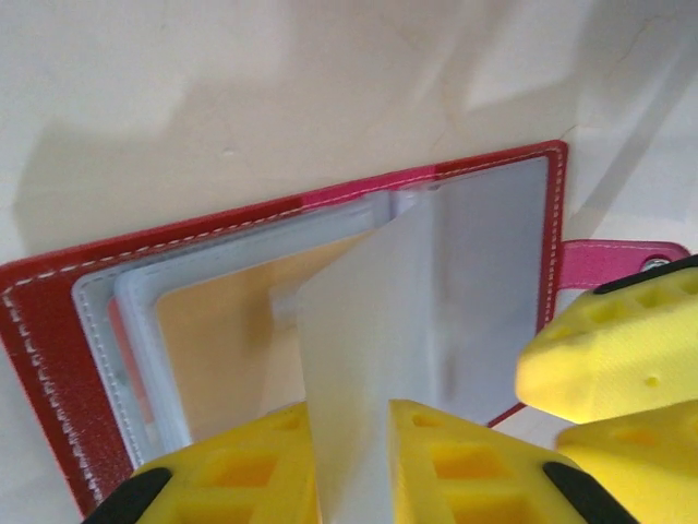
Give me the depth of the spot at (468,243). 5.3in
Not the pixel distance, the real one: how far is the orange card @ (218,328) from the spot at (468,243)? 3.2in
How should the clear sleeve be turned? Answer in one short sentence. Grip it lightly near its free edge and turn it slowly so that it doesn't tear or crease.
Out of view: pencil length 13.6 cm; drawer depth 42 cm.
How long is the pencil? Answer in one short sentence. The pencil is 13.6 cm long.
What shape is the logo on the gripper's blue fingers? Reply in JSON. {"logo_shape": null, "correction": "The gripper's fingers are yellow, not blue, and no logo is visible on them."}
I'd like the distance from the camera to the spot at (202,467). 2.5in
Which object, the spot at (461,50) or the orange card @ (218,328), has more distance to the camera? the spot at (461,50)
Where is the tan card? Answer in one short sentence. The tan card is inside a clear plastic sleeve in the open card holder.
